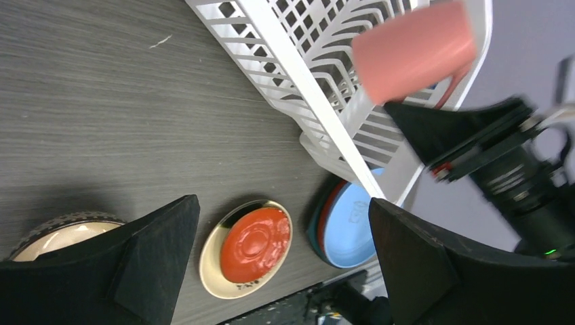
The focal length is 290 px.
Should the camera pan left to bring the pink mug to the centre of the shot? Return JSON. -> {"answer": "no"}
Seen from the camera, would moving rightward make the gripper's sideways miss of the pink mug worse? Return JSON. -> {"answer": "no"}
